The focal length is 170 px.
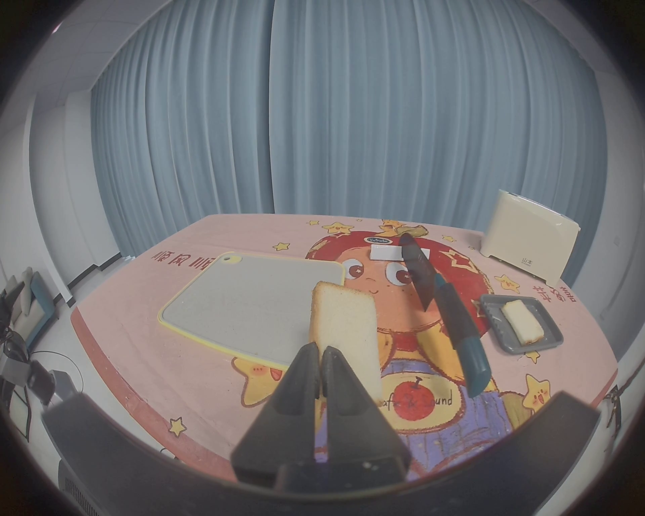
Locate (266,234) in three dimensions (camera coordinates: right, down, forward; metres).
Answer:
(-0.141, -0.058, 0.427)

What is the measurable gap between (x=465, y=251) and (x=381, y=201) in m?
0.660

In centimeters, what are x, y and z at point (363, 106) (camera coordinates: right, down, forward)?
(21.3, -77.2, 70.5)

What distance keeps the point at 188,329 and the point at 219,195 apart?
1.213 metres

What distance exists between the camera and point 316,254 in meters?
0.342

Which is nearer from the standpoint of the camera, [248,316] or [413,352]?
[413,352]

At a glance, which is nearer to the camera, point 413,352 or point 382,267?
point 413,352

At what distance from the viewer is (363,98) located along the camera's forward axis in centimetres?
68.1

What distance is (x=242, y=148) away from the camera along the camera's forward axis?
2.963ft

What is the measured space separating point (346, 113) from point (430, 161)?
507 mm

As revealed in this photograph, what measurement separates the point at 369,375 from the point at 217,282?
0.881 feet

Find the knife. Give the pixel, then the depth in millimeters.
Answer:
[443, 308], 144 millimeters

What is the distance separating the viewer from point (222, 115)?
0.802m

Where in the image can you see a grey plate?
(499, 330)

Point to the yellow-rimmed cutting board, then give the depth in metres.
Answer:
[254, 302], 0.228 metres

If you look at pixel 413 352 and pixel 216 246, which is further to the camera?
pixel 216 246

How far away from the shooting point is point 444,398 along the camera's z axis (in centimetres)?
11.4

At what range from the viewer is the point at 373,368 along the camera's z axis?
87 mm

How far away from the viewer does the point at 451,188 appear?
0.812m

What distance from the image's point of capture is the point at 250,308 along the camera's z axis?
218mm
